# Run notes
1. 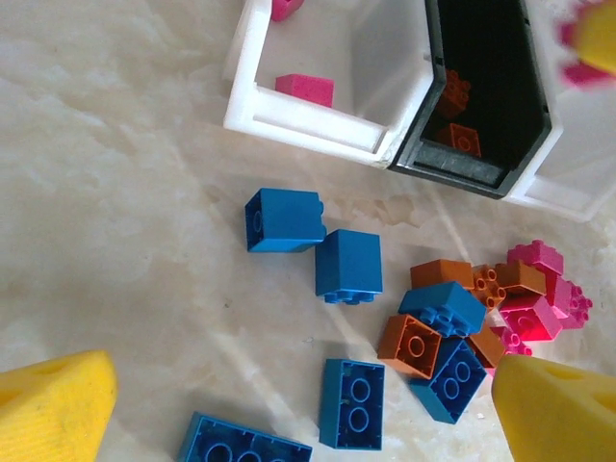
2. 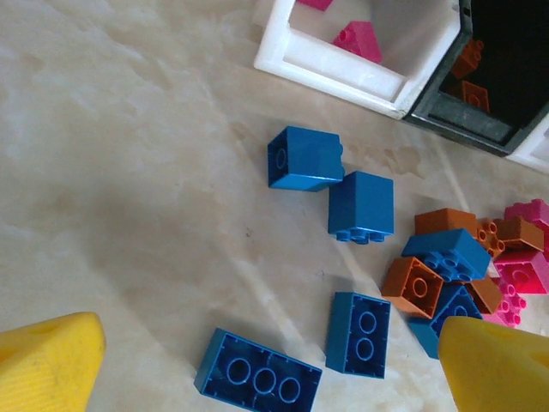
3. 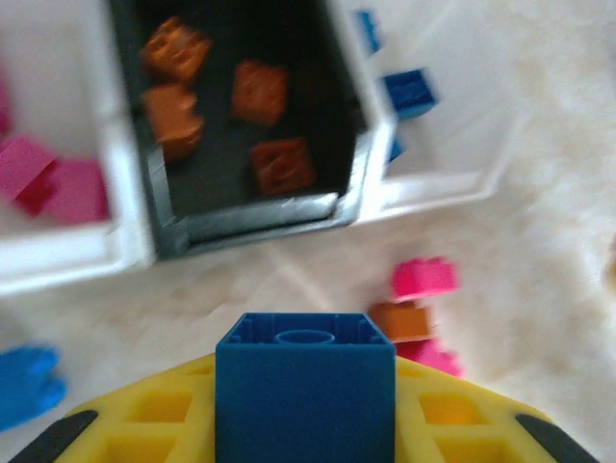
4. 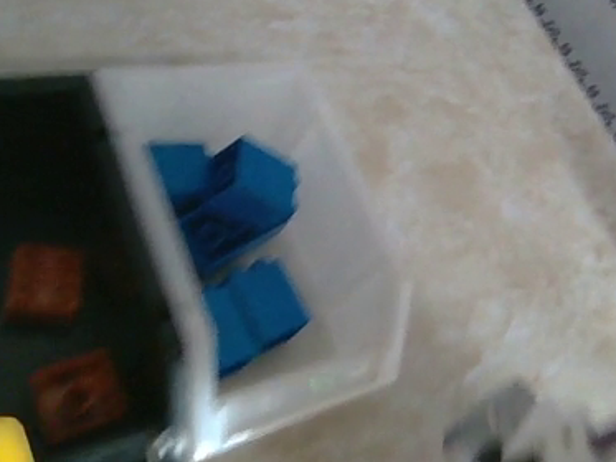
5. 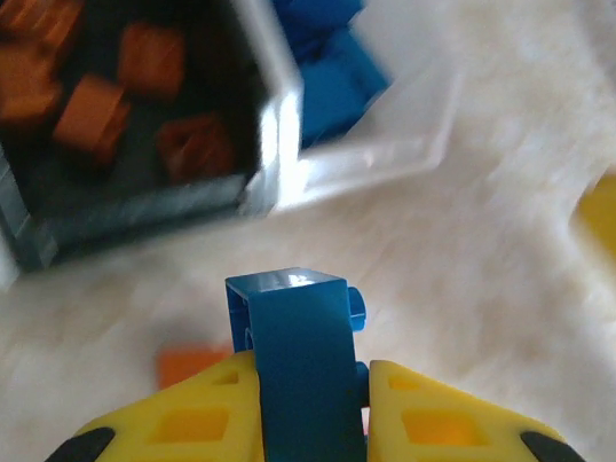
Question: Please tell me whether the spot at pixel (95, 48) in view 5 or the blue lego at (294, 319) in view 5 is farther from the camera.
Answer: the spot at pixel (95, 48) in view 5

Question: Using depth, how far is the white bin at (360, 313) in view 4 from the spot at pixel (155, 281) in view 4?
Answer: 125 mm

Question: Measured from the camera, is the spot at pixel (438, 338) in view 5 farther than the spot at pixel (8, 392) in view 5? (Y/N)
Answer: Y

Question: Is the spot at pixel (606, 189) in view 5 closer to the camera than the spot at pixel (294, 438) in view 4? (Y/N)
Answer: Y

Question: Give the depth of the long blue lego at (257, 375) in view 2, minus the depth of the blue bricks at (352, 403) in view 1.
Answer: -38 mm

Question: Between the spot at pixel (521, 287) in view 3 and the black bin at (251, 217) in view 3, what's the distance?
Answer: 238 mm

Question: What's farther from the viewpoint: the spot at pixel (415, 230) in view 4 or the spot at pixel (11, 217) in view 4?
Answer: the spot at pixel (415, 230) in view 4

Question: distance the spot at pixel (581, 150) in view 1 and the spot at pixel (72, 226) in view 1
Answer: 447 mm

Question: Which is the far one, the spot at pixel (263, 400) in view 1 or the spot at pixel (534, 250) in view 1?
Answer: the spot at pixel (534, 250) in view 1

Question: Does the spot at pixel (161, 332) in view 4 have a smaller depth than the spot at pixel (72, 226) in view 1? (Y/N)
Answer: N

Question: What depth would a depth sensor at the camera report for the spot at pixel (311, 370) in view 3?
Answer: 64 mm

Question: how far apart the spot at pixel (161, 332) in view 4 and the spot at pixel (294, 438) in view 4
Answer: 120 mm

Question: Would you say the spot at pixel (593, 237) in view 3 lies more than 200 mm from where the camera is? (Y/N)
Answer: Y

